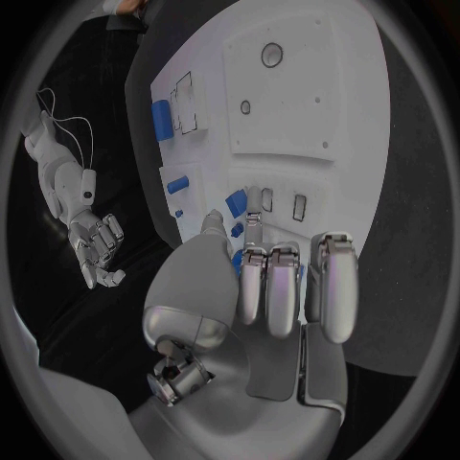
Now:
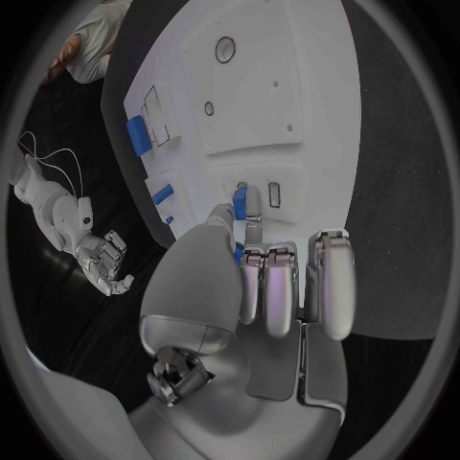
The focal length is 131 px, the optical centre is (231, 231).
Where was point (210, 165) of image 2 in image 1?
[235, 165]
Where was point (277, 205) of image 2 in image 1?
[300, 219]
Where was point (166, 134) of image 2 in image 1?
[194, 123]
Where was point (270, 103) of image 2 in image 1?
[310, 117]
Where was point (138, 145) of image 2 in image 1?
[160, 129]
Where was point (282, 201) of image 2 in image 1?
[306, 215]
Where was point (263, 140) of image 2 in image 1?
[297, 150]
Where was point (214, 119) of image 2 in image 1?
[249, 119]
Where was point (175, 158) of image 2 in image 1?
[197, 151]
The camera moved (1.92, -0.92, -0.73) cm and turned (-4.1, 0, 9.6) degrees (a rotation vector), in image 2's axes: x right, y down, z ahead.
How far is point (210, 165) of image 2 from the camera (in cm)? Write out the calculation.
Match in image 1: (235, 165)
Lens distortion: too large to triangulate
Depth by eye ≈ 15.6 cm
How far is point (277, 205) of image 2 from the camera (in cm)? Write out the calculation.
Match in image 1: (300, 219)
Lens distortion: too large to triangulate
Depth by eye ≈ 12.9 cm
